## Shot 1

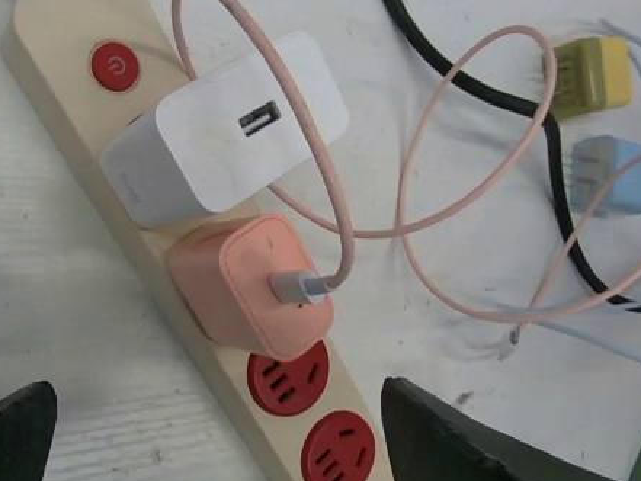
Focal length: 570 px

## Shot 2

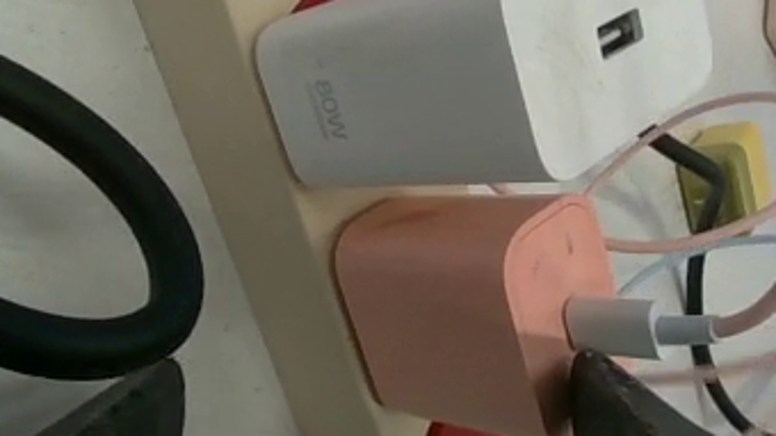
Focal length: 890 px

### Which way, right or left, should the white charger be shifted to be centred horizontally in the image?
left

